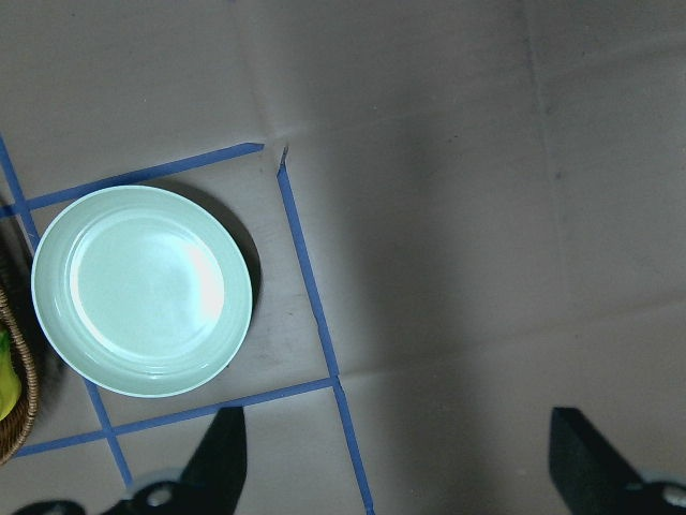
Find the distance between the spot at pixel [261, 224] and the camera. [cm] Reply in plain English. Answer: It's roughly 46.1cm from the lens.
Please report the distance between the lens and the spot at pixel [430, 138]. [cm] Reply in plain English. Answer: Looks like 44.7cm.
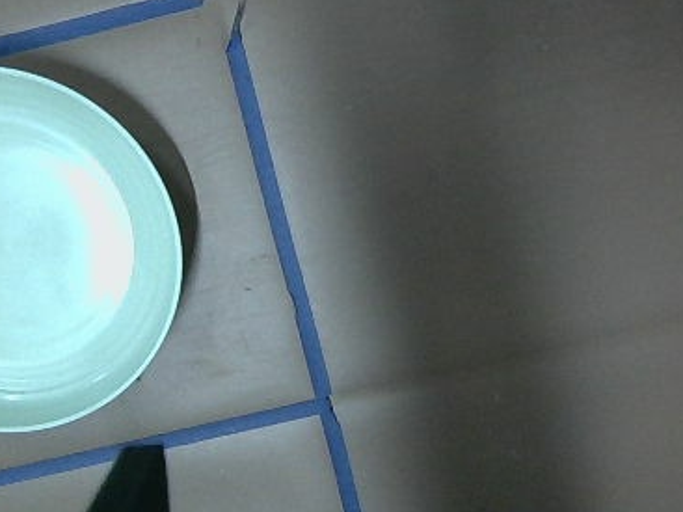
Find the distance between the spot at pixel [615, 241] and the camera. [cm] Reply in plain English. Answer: It's roughly 47.7cm from the lens.
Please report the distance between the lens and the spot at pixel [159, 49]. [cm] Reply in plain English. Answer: Looks like 44.6cm.
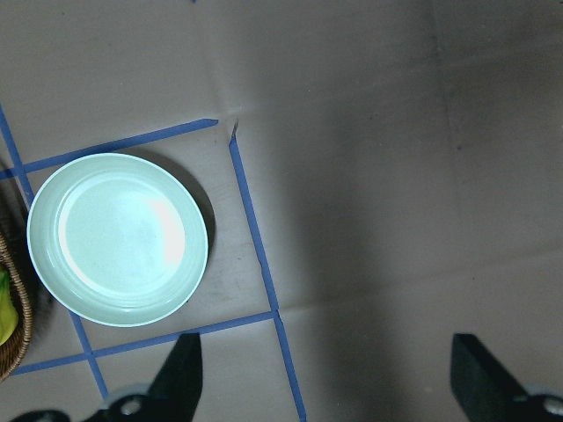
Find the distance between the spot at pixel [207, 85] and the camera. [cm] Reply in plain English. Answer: It's roughly 44.0cm from the lens.
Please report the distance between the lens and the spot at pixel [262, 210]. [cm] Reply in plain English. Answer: Looks like 46.8cm.
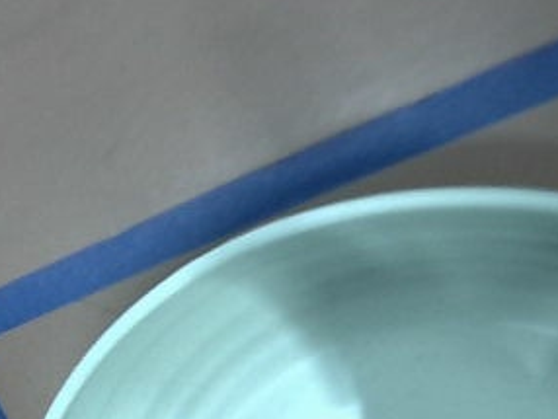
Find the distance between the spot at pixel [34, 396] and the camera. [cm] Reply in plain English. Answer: It's roughly 21.0cm from the lens.
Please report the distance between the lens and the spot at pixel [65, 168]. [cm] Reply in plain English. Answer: Looks like 19.8cm.
